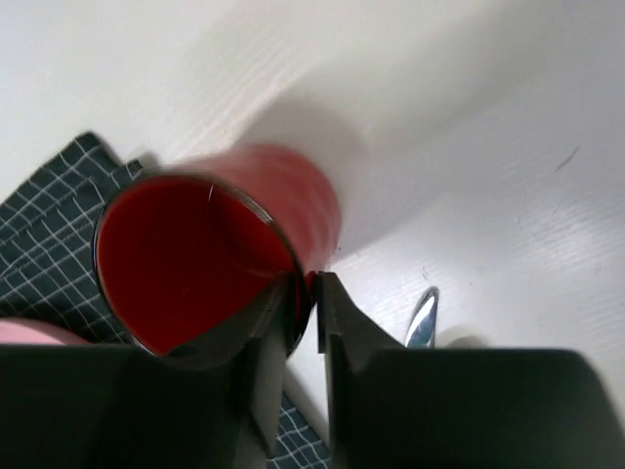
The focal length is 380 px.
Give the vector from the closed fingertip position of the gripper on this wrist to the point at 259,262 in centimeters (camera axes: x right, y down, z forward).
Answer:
(-2.9, -0.2, 6.6)

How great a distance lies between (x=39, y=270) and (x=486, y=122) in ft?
0.988

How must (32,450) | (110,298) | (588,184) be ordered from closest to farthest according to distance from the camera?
1. (32,450)
2. (110,298)
3. (588,184)

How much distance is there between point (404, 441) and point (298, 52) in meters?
0.185

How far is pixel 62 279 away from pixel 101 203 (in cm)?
7.6

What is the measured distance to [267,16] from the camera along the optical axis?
18.0 cm

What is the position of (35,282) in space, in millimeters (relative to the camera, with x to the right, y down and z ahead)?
(-206, 37, 273)

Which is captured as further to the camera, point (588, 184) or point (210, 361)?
point (588, 184)

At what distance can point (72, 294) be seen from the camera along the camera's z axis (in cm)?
27.1

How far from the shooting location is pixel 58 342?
0.845ft

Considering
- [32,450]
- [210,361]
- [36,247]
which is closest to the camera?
[32,450]

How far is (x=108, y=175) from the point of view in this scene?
228 mm

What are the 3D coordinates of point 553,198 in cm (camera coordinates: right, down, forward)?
(11.0, -1.6, 18.1)

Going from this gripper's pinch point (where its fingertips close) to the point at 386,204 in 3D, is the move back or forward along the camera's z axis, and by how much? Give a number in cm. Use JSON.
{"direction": "forward", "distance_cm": 5.1}

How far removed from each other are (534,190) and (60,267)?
29.8cm

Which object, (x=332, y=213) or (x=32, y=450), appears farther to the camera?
(x=332, y=213)

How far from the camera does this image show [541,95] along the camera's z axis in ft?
0.547

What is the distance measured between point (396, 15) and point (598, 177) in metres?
0.117

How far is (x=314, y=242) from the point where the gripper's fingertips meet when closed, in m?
0.021

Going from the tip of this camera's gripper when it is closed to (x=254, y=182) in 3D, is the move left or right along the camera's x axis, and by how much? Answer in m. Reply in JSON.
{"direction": "left", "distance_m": 0.021}

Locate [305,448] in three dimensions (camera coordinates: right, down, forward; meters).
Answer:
(-0.011, 0.152, 0.265)

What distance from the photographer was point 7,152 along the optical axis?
0.799 ft

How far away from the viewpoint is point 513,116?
172 mm

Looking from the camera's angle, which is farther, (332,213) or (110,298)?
(332,213)

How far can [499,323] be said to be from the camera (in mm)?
210

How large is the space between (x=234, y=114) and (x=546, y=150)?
153mm

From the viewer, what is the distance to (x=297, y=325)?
14.2 centimetres
